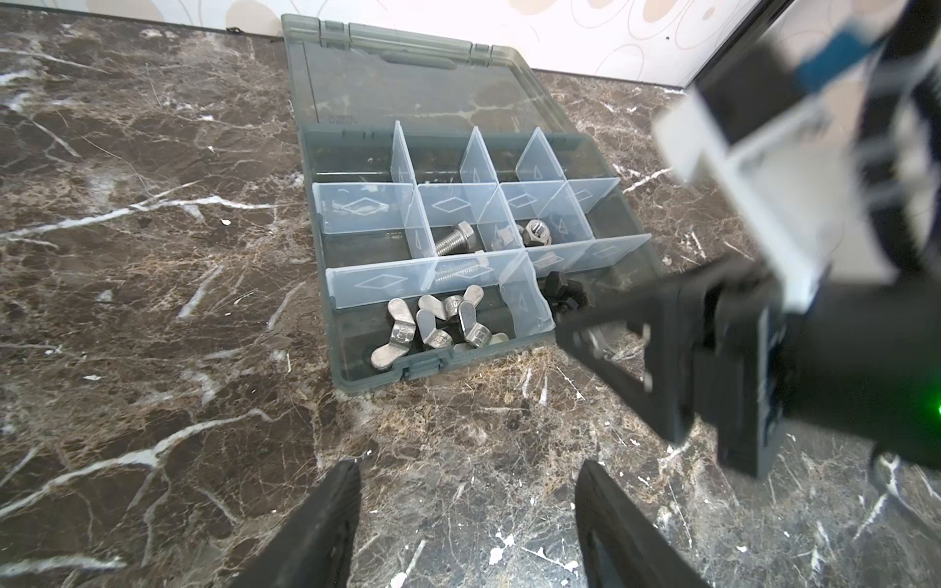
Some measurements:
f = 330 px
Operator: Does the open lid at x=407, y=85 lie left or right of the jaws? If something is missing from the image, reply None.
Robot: left
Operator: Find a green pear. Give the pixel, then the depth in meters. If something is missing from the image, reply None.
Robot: None
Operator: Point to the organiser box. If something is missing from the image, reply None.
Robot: x=365, y=379
